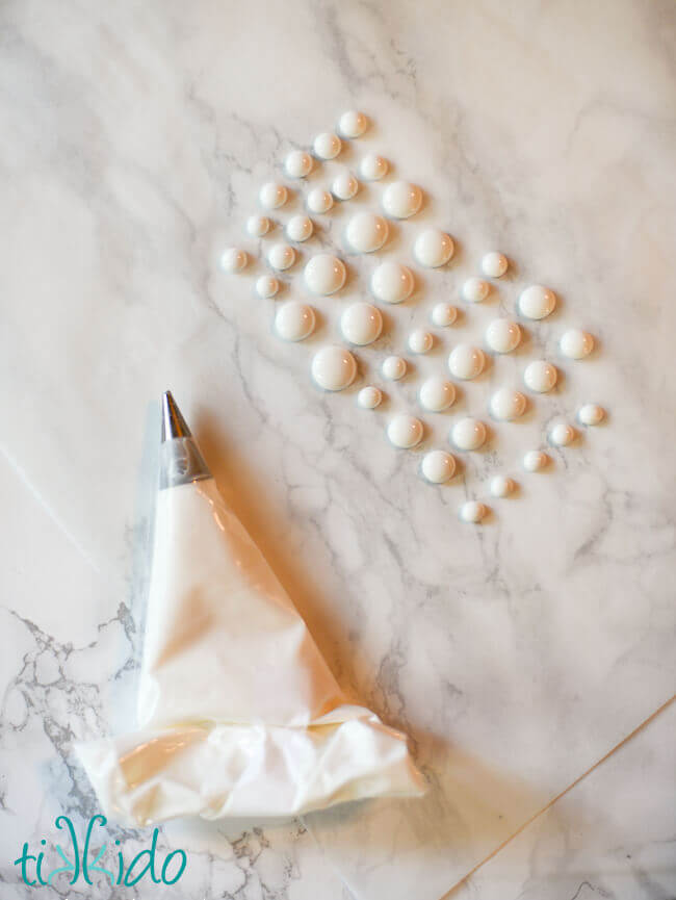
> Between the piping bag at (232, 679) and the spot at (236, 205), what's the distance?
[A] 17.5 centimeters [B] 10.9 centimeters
[A] 17.5 centimeters
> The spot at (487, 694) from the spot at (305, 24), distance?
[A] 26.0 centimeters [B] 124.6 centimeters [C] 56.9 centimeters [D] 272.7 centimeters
[A] 26.0 centimeters
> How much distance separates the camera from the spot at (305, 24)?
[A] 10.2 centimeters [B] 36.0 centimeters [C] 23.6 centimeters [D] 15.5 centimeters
[B] 36.0 centimeters
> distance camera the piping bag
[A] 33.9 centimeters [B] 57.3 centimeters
[A] 33.9 centimeters
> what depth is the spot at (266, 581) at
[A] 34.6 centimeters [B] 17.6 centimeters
[A] 34.6 centimeters
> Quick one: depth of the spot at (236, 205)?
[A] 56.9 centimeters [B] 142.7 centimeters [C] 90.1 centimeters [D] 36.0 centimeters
[D] 36.0 centimeters
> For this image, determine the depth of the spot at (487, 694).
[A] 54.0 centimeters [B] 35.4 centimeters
[B] 35.4 centimeters
